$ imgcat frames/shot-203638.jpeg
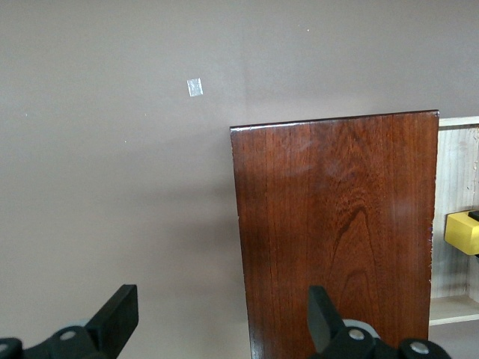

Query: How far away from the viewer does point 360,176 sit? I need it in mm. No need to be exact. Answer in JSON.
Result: {"result_mm": 362}
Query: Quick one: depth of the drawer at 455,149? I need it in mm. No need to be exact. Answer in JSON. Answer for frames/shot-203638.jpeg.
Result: {"result_mm": 459}
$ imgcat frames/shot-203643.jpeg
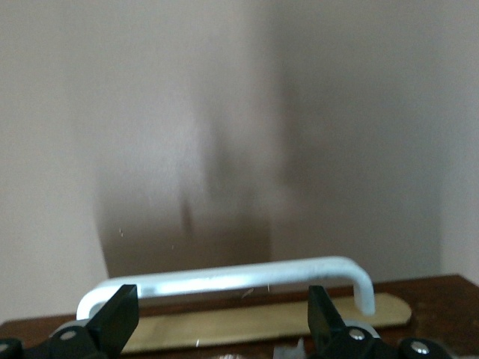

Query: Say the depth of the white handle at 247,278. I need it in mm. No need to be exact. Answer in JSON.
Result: {"result_mm": 170}
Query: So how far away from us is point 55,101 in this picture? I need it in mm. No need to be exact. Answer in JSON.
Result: {"result_mm": 281}
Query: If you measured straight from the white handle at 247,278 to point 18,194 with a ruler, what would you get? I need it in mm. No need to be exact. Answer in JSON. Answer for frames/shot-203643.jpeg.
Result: {"result_mm": 271}
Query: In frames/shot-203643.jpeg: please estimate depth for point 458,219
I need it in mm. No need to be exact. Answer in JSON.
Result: {"result_mm": 300}
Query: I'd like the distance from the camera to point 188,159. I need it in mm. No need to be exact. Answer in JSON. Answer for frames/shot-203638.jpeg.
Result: {"result_mm": 561}
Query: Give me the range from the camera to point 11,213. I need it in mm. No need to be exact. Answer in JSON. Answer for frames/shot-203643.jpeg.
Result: {"result_mm": 302}
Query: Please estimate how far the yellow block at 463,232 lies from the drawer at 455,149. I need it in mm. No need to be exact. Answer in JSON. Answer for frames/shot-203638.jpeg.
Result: {"result_mm": 130}
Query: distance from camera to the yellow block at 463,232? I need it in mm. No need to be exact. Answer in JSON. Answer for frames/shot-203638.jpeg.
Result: {"result_mm": 447}
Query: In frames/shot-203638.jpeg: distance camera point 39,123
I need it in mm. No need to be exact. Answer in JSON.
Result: {"result_mm": 537}
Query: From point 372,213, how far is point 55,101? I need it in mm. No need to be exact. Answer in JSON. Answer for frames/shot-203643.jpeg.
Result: {"result_mm": 337}
